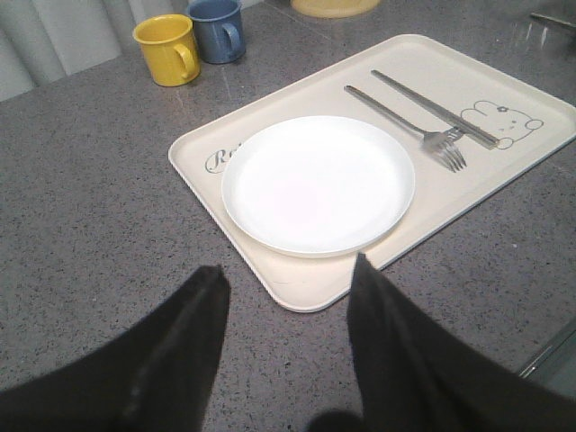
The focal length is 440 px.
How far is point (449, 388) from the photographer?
0.07 m

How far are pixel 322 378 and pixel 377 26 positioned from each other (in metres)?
0.52

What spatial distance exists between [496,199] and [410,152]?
0.10 m

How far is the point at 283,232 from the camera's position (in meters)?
0.40

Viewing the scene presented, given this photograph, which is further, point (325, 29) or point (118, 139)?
point (325, 29)

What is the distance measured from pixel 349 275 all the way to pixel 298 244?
53 millimetres

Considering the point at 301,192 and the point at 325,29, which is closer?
the point at 301,192

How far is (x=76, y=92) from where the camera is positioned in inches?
24.01

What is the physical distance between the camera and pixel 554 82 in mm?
514

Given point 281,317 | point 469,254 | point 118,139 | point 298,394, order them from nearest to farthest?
point 298,394 → point 281,317 → point 469,254 → point 118,139

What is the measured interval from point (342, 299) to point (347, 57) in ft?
1.21

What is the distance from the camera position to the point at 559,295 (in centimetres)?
33.8

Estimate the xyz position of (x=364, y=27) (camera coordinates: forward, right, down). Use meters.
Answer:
(0.653, 0.112, -0.248)

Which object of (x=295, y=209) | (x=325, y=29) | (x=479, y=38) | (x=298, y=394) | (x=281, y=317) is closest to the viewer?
(x=298, y=394)

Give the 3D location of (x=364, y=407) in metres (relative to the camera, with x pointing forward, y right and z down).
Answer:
(0.105, 0.018, 0.050)

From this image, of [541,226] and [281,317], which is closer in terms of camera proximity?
[281,317]

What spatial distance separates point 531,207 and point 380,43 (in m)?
0.30

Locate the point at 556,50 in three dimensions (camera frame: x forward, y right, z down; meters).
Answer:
(0.558, 0.336, -0.182)

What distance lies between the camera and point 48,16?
0.59m

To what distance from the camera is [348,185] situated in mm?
428

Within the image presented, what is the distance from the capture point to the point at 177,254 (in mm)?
401

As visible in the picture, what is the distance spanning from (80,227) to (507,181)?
1.346ft

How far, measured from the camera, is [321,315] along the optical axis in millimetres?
345
